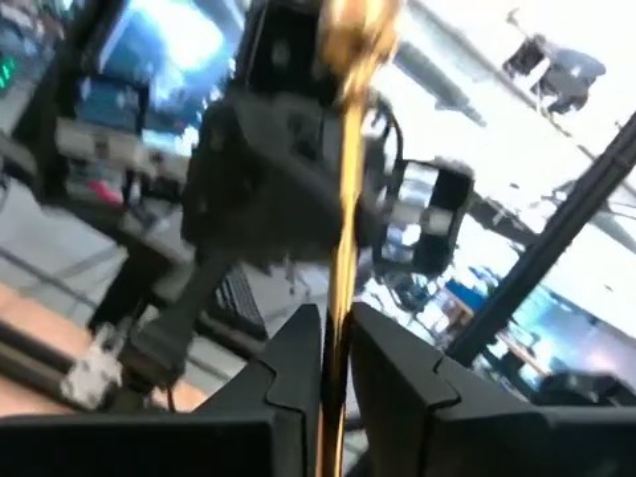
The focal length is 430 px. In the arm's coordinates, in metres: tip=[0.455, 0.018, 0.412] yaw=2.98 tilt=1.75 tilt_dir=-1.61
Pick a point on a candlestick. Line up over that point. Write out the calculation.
Candlestick: pixel (346, 240)
Where the gripper would land: (329, 318)
Gap right in the picture ~ -0.008 m (measured in the arm's xy plane; from this camera angle, the point appears right of the landing spot)
Gap up in the picture ~ 0.003 m
Picture right, in the arm's axes = (cos(yaw), sin(yaw)) = (cos(2.98), sin(2.98)) = (-0.987, 0.161)
Picture up, in the arm's axes = (-sin(yaw), cos(yaw)) = (-0.161, -0.987)
Move = gap right * picture right + gap up * picture up = -0.008 * (-0.987, 0.161) + 0.003 * (-0.161, -0.987) = (0.007, -0.004) m
New position = tip + move = (0.455, 0.018) + (0.007, -0.004) = (0.462, 0.014) m
Length of the move = sqrt(0.007**2 + (-0.004)**2) = 0.008 m
Lined up before the move (within 0.02 m)? 0.008 < 0.02, so yes
